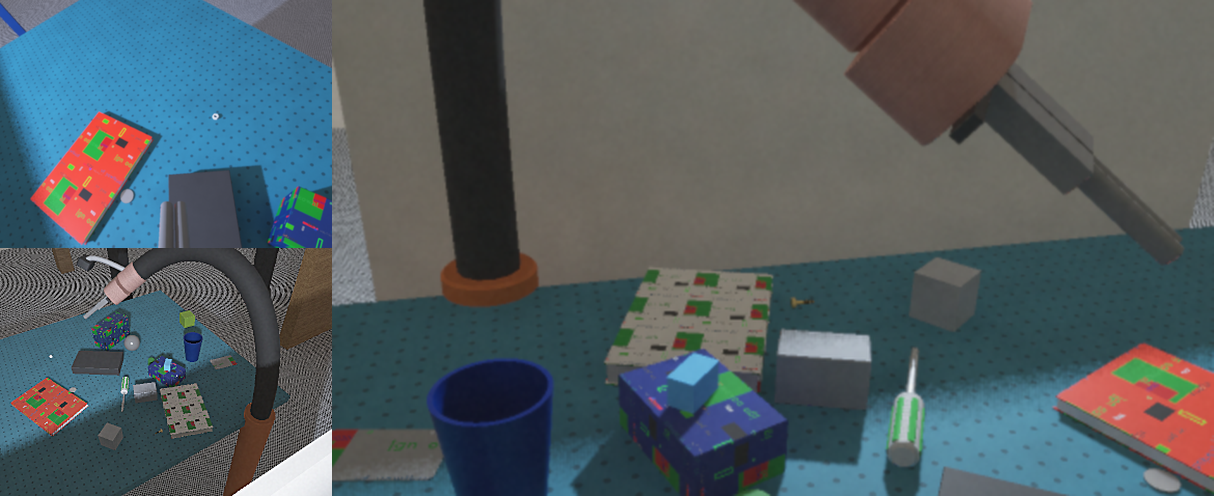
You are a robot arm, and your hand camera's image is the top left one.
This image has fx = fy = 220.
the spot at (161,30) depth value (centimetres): 57
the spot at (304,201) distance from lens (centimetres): 24
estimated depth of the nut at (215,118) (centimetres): 40
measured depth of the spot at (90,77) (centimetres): 54
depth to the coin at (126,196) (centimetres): 37
